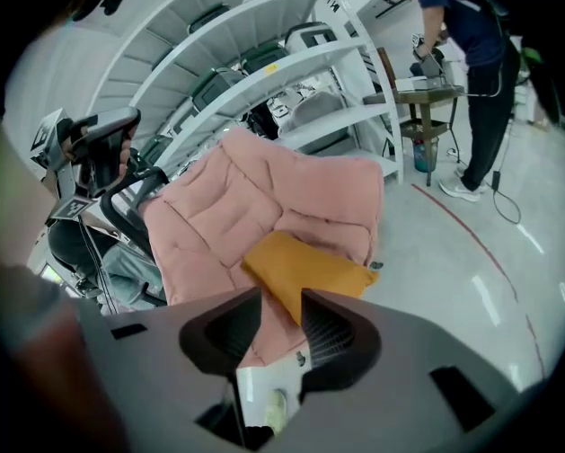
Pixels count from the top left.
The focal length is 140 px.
In this picture, how far from the camera is the surface at (194, 177)? [m] Answer: 0.512 metres
Can you tell how far the pillow near (300, 264) is from the camera? [m] Answer: 0.297 metres
Between the seat near (254, 199) and the pillow near (300, 264), how far is it? [m] Answer: 0.380 metres
How much distance separates the camera from the seat near (254, 199)? [m] Answer: 0.573 metres
